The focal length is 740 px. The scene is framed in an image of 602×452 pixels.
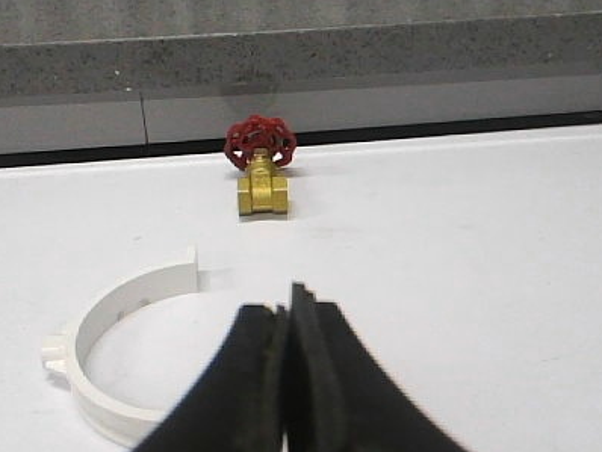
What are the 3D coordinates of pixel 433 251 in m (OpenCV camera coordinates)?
(0.081, 0.015, 0.456)

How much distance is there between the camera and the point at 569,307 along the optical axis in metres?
0.408

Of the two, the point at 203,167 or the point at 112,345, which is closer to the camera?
the point at 112,345

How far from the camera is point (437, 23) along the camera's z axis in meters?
0.529

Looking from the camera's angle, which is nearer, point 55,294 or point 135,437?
point 135,437

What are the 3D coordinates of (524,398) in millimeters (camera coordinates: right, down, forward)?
(104, 80, 355)

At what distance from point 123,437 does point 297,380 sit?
24.6 cm

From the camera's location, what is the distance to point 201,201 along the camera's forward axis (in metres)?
0.515

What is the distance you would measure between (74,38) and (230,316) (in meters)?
0.245

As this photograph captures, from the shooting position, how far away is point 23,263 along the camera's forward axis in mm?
460

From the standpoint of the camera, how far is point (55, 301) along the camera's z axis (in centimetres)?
42.8

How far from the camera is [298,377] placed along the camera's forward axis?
0.113 meters

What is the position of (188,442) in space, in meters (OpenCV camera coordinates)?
(-0.012, 0.023, 0.079)

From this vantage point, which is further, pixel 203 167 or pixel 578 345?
pixel 203 167

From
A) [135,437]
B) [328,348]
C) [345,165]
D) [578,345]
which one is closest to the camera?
[328,348]

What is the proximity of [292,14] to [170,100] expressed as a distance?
11.4cm

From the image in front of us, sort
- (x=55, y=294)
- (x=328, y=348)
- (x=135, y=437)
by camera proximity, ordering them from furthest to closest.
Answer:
(x=55, y=294)
(x=135, y=437)
(x=328, y=348)

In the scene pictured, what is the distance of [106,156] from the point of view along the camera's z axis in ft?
1.903

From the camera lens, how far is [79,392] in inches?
13.63

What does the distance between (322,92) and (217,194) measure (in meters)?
0.119

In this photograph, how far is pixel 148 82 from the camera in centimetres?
53.5

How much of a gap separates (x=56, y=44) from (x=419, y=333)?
320 mm

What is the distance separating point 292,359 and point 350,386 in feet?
0.089
